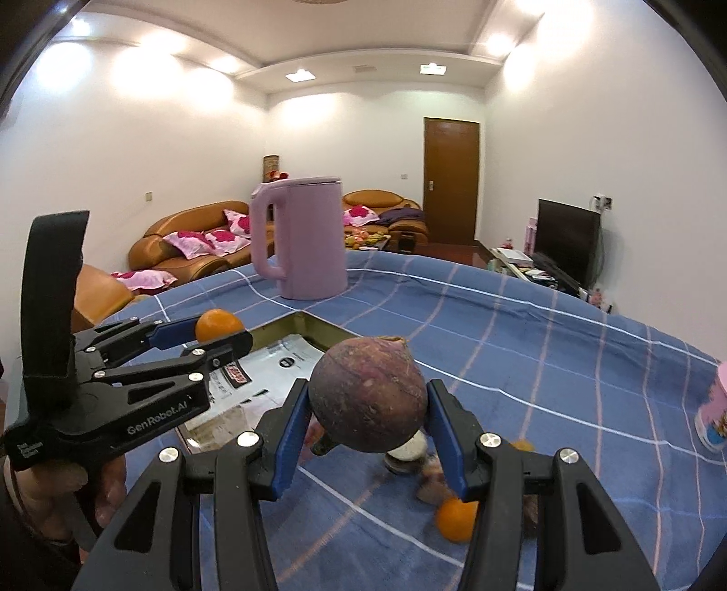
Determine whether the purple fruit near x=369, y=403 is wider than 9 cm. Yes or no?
no
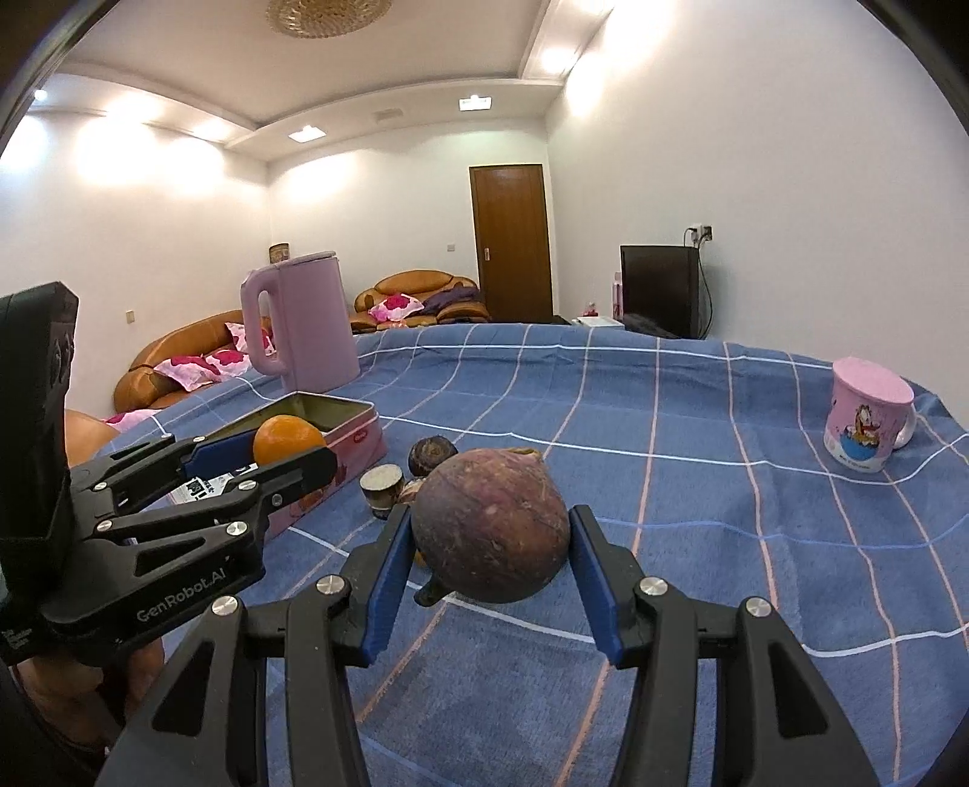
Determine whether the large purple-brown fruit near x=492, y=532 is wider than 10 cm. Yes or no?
no
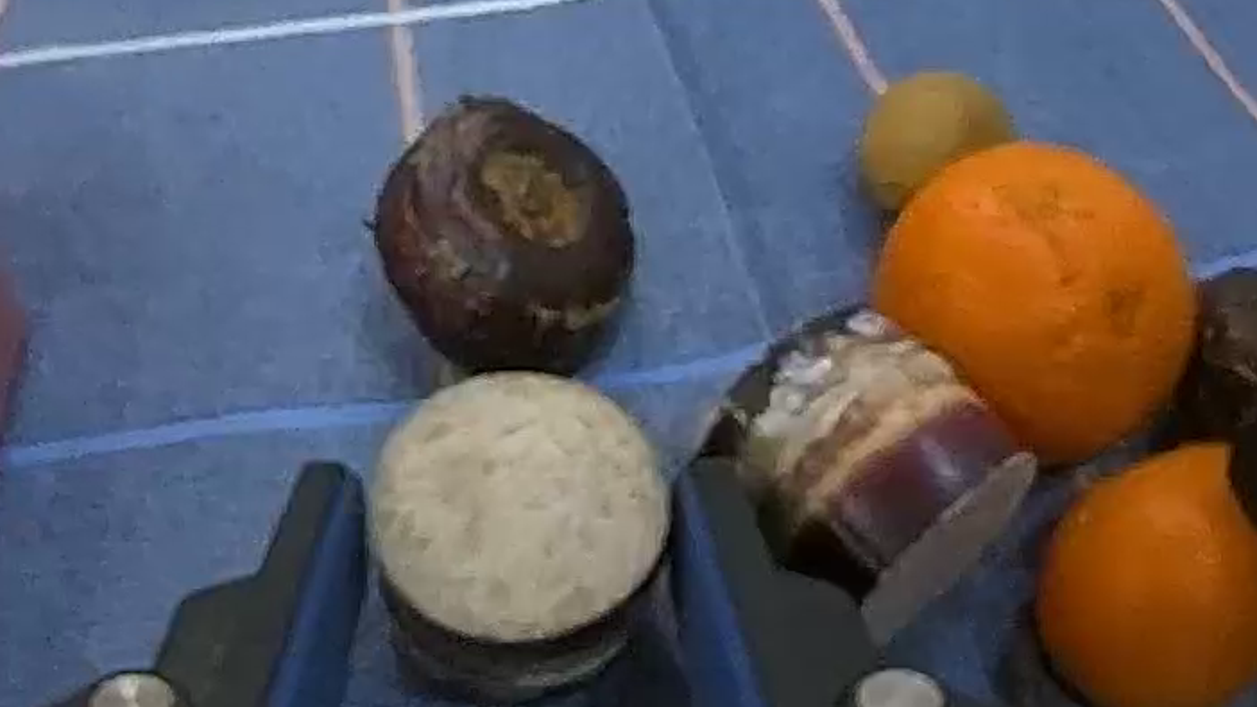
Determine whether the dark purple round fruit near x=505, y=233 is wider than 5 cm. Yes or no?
no
